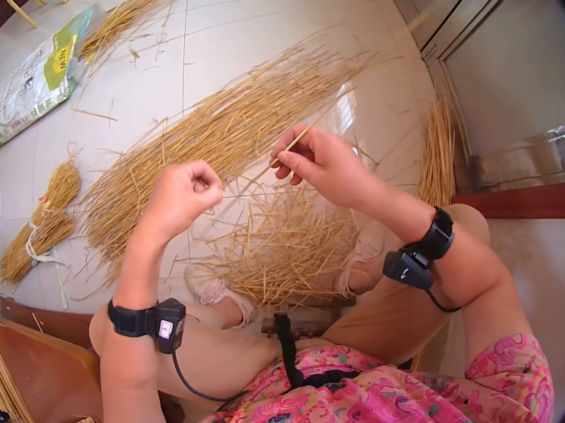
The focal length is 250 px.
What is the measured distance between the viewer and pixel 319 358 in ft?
1.169

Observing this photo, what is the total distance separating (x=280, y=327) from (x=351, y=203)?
0.349m

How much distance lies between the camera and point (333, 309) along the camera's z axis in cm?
68.4

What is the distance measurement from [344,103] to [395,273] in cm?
195.8

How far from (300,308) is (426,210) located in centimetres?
52.1

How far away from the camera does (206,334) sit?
0.387 meters

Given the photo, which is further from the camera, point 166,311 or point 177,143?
point 177,143

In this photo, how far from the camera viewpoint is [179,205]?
10.14 inches

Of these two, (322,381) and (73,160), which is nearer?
(322,381)

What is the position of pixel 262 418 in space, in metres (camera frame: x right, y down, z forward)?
(-0.011, 0.236, 0.213)

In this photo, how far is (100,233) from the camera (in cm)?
64.6

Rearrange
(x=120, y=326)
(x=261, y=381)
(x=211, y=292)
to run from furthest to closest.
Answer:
(x=211, y=292) → (x=261, y=381) → (x=120, y=326)

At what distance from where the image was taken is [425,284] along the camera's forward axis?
0.264 meters

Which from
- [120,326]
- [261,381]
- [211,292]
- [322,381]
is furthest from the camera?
[211,292]

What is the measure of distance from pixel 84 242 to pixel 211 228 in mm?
496

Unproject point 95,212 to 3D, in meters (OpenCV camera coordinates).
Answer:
(-0.617, 0.005, 0.666)

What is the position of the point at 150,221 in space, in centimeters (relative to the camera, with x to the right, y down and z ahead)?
(-14.3, 1.1, 24.5)

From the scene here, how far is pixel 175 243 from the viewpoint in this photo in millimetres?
690

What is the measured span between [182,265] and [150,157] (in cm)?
34.2

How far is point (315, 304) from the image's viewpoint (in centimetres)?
67.8

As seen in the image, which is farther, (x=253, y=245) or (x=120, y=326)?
(x=253, y=245)

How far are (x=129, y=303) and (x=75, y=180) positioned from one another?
697 mm

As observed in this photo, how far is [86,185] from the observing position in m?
0.683
